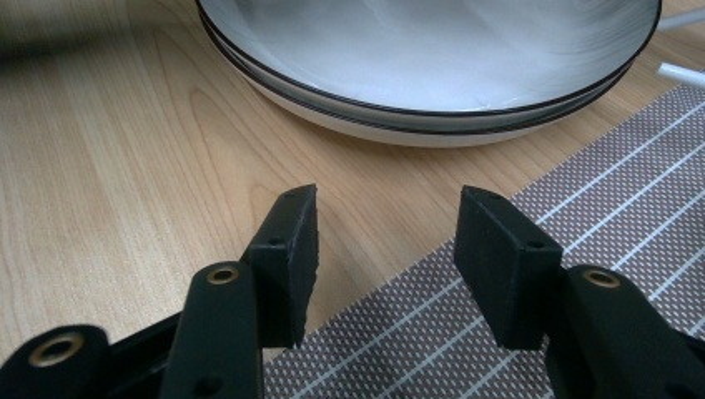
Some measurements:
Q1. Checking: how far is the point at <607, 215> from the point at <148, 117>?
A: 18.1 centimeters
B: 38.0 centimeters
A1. A

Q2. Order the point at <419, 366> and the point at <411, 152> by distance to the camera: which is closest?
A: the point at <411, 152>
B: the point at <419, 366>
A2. B

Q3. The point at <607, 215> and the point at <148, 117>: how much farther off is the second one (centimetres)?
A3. 2.1 centimeters

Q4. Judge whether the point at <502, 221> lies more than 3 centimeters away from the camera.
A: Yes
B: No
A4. A

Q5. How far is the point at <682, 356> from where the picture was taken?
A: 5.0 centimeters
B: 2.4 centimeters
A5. A

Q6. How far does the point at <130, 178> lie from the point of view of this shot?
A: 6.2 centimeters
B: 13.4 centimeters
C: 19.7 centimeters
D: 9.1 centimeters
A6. B

